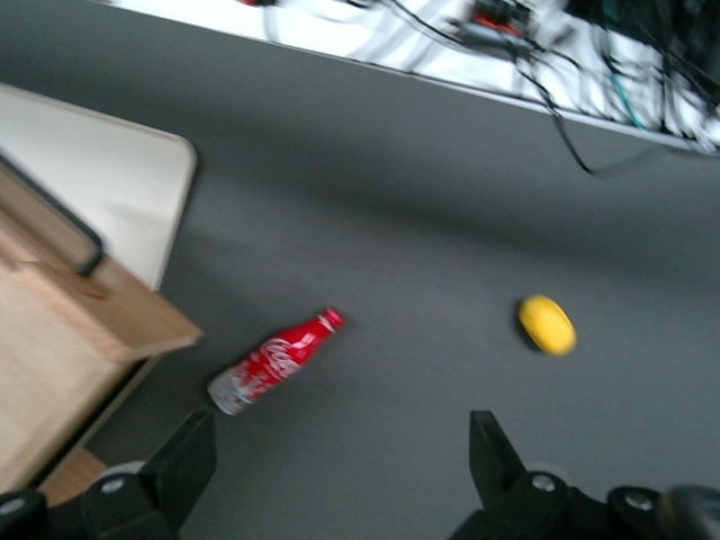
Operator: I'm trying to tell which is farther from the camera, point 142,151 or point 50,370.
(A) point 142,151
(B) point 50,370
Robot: A
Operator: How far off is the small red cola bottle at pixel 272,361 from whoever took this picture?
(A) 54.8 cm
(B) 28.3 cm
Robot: A
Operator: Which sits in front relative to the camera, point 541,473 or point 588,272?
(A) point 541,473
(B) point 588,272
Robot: A
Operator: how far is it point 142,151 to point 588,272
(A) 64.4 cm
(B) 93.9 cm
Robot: A
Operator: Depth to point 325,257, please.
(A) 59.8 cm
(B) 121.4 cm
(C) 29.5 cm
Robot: A
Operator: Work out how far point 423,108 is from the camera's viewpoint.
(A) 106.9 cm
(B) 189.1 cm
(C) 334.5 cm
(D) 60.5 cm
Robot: D
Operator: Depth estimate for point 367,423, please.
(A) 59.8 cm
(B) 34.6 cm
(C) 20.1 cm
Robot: A
